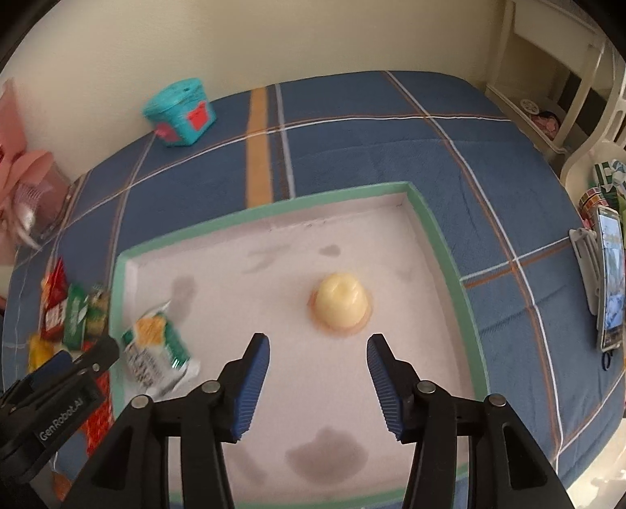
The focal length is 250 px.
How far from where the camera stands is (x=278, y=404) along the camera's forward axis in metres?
0.155

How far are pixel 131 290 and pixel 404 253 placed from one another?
0.863ft

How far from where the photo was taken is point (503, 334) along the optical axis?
0.154 metres

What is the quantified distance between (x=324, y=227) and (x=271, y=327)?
0.312 ft

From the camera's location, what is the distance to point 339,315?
6.10 inches

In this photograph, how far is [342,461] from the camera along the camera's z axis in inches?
5.13

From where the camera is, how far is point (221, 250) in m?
0.216

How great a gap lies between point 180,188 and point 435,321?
298mm

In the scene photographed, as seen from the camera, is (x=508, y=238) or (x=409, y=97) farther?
(x=409, y=97)

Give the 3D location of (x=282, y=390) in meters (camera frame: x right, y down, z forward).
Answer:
(-0.023, 0.097, 0.159)

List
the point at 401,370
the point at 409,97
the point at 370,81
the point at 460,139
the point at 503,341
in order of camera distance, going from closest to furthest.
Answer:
the point at 401,370 < the point at 503,341 < the point at 460,139 < the point at 409,97 < the point at 370,81

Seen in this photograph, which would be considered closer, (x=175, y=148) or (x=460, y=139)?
(x=460, y=139)

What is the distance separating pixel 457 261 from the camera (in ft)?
0.616

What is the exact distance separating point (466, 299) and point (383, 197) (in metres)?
0.109

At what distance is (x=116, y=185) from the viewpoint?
30.1cm

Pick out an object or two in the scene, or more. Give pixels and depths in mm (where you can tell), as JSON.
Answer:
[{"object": "phone", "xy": [610, 279]}, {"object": "pale yellow jelly cup", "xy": [341, 304], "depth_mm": 149}, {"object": "blue plaid tablecloth", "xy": [352, 148], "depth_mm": 255}]

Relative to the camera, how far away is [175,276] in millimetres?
210

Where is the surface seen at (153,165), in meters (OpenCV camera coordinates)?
(-0.236, -0.136, 0.300)
